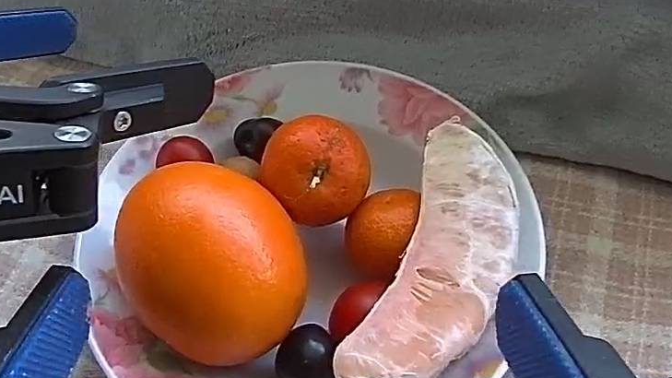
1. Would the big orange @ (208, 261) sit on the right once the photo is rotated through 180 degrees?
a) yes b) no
a
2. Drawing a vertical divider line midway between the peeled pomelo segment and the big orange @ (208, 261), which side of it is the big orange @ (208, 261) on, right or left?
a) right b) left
b
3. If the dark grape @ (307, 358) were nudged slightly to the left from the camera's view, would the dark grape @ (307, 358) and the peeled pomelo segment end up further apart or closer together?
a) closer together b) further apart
b
